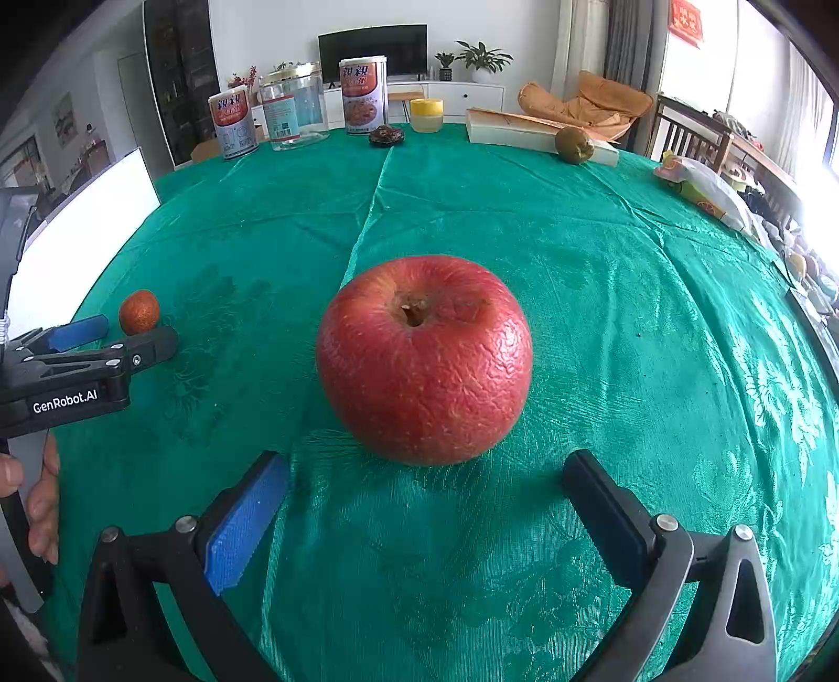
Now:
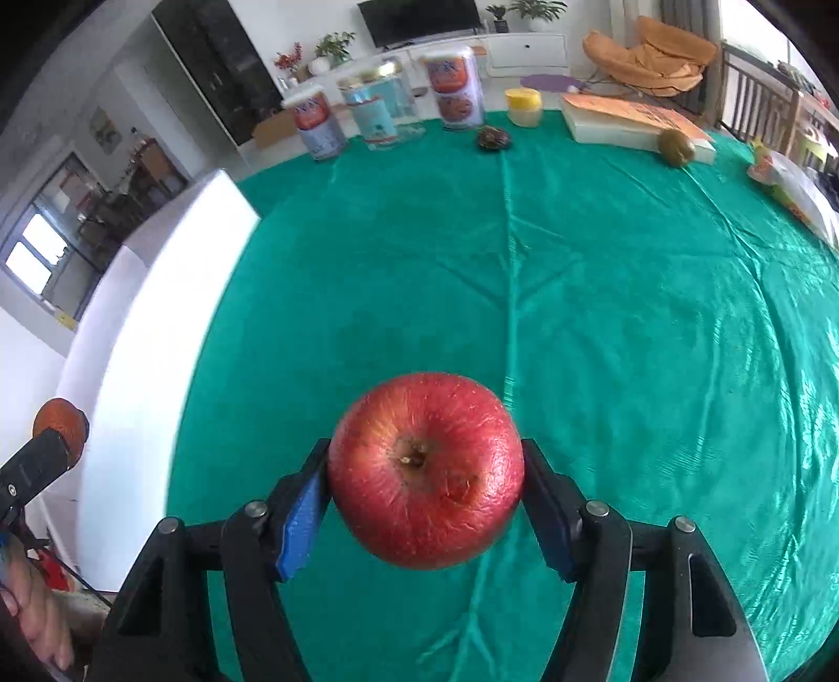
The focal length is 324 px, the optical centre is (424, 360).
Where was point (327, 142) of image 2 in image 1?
[238, 141]
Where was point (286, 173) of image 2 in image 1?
[197, 170]
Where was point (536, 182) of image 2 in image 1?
[417, 165]
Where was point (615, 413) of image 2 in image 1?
hidden
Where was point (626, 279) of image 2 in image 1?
[496, 231]
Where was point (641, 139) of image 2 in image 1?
[538, 139]
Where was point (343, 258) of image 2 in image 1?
[212, 226]
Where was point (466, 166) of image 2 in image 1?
[354, 156]
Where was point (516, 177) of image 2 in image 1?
[398, 162]
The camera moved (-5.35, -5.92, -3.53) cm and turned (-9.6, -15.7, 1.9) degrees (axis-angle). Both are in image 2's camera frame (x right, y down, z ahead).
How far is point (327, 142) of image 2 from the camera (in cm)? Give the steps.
In image 1: (238, 141)
Lens distortion: too large to triangulate
Estimated depth ~ 39.2 cm
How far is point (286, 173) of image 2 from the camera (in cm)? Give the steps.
In image 1: (197, 170)
Lens distortion: too large to triangulate
Estimated depth ~ 43.4 cm
